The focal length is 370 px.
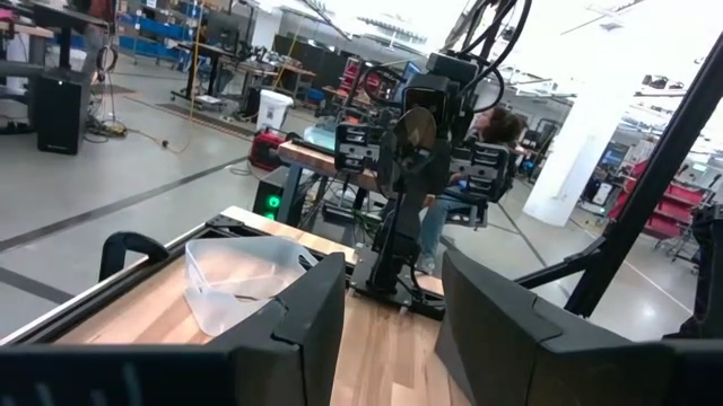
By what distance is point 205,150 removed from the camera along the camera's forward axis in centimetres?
403.8

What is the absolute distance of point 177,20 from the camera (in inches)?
204.36

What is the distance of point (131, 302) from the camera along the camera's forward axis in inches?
20.27

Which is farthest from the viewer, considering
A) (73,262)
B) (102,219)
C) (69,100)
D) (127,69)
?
(127,69)

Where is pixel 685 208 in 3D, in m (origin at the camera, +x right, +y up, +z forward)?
(4.449, -0.031, 5.008)

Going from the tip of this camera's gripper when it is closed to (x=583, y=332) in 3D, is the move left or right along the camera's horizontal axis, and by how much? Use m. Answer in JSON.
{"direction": "right", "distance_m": 0.026}

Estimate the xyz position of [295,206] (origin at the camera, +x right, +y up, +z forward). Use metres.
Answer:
(-0.398, -0.006, 2.131)

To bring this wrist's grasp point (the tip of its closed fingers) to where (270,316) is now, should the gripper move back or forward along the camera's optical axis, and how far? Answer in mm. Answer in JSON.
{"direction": "back", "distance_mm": 43}

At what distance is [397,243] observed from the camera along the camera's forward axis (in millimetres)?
682

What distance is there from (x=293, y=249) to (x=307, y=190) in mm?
1582

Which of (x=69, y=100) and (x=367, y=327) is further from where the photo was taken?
(x=69, y=100)

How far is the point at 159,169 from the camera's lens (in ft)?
10.47

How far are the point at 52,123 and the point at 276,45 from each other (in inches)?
125.52

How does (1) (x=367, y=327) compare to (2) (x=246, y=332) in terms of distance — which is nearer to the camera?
(2) (x=246, y=332)

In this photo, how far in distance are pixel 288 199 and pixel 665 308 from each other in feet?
12.83

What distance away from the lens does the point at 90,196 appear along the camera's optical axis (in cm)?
243.9

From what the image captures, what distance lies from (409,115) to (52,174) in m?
3.15

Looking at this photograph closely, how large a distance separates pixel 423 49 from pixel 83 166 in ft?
13.70

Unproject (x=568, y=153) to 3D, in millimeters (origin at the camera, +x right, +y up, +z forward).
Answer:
(2711, 688, 4809)

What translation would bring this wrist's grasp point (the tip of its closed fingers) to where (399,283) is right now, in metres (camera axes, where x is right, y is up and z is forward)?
(0.062, -0.139, 0.634)

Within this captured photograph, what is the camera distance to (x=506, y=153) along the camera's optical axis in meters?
0.39

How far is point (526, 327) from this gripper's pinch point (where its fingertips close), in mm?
50

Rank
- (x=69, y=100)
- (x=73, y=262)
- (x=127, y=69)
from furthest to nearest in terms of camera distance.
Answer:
(x=127, y=69), (x=69, y=100), (x=73, y=262)

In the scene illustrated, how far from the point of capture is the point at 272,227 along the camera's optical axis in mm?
853

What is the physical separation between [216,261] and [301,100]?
5.06 meters

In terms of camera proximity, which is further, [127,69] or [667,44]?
[127,69]

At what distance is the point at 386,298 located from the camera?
0.71 meters
